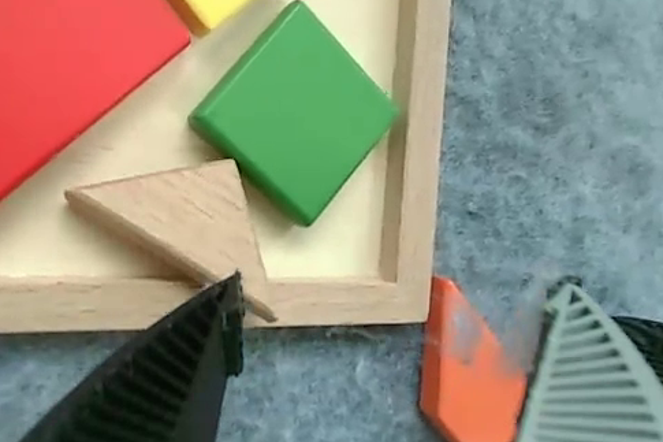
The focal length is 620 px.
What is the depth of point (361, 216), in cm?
14.9
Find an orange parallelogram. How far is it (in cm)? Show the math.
Position in the image: (466, 383)
Opposite edges: (422, 412), (502, 348)
Span in pixels = sqrt((502 - 422)^2 + (412 - 348)^2) = 102 px
Actual span ≈ 2.7 cm
Distance from the camera = focal length * actual span / span in pixels = 620 * 2.7 / 102 = 16.4 cm
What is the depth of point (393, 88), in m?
0.152
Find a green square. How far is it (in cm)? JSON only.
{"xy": [297, 108], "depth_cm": 13.5}
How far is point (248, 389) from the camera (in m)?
0.142
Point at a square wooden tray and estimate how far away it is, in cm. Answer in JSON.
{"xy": [420, 81], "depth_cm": 14.8}
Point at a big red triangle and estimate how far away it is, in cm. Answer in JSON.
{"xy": [18, 40], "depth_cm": 11.4}
